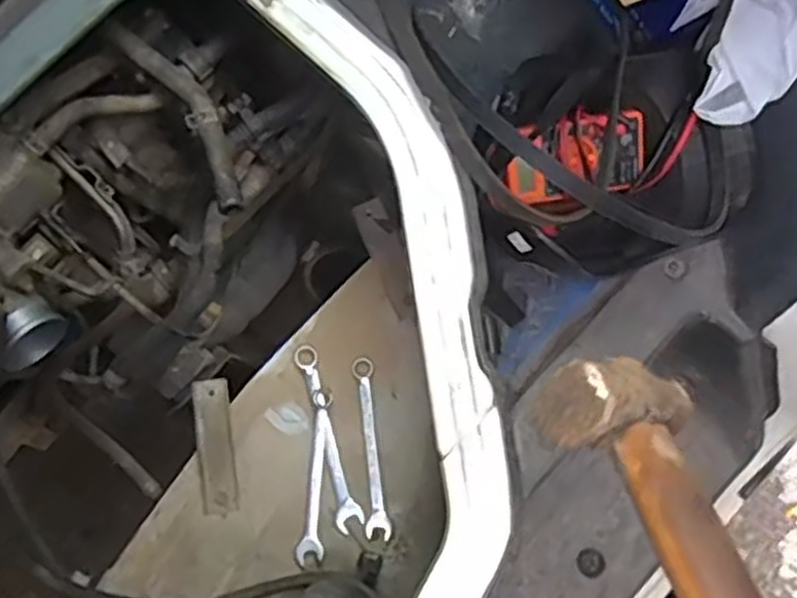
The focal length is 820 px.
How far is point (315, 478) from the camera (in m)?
0.77
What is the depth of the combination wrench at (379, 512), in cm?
77.1
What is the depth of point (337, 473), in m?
0.78
